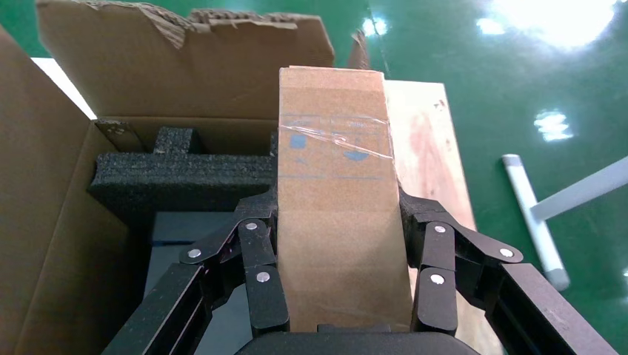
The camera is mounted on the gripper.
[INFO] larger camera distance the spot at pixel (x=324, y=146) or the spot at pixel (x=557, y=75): spot at pixel (x=557, y=75)
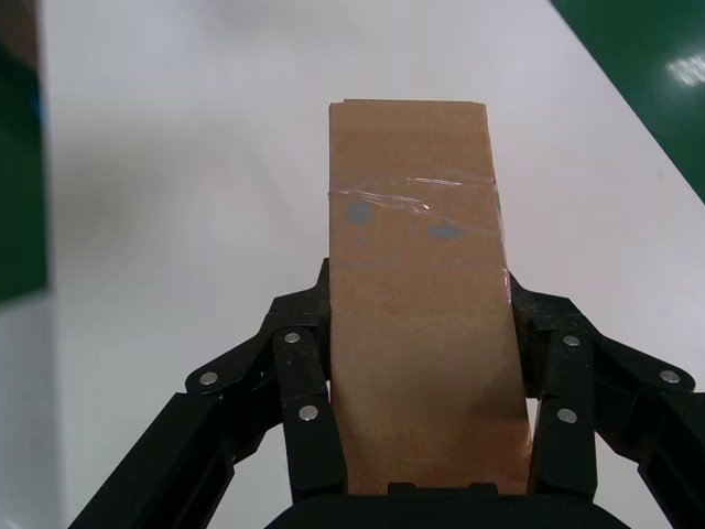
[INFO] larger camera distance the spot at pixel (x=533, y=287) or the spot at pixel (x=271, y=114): spot at pixel (x=271, y=114)
